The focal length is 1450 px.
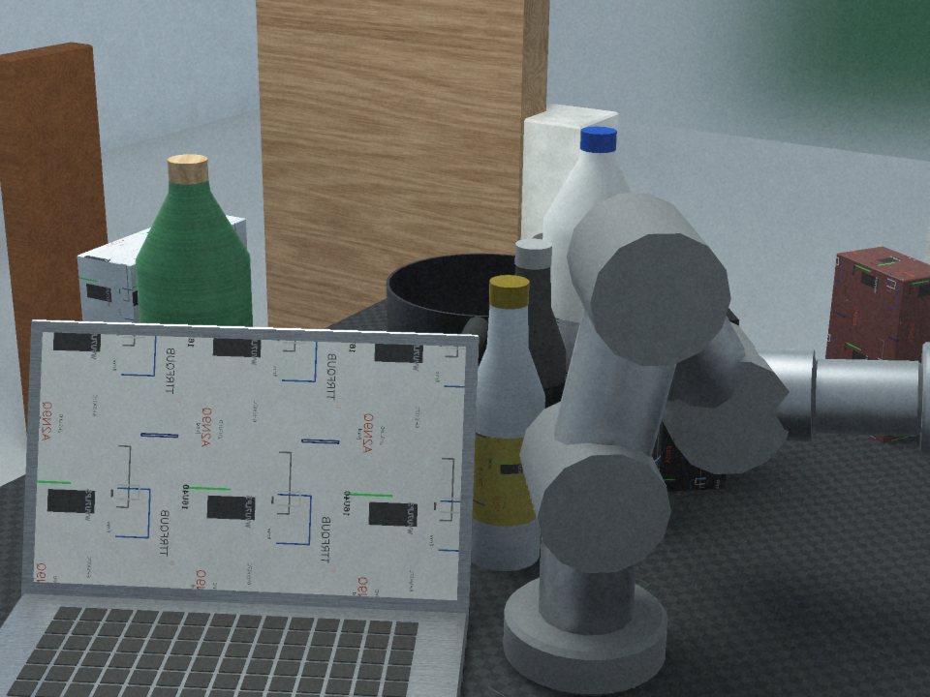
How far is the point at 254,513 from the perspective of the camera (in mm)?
1068

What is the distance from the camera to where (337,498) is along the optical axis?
1.06 m

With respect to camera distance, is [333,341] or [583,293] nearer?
[583,293]

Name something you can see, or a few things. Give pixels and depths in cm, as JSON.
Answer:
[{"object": "bottle", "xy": [503, 434], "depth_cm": 109.9}]

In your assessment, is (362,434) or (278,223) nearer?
(362,434)

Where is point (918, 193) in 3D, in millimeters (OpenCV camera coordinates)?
(1590, -545, 5071)

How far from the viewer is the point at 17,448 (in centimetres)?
301.8

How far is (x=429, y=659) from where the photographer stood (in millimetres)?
1003

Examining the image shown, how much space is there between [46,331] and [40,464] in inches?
3.89

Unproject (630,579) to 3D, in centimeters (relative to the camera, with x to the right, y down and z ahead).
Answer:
(11.3, 15.9, 99.3)

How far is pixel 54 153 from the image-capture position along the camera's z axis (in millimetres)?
2806

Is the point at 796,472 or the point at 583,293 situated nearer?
the point at 583,293

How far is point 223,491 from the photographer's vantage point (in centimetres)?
107.0

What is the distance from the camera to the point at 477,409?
1104 millimetres

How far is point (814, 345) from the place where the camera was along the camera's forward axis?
11.977 feet

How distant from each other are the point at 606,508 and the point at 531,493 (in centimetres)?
5.6

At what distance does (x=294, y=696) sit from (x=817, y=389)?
41.8 centimetres

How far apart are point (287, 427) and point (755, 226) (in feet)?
12.37
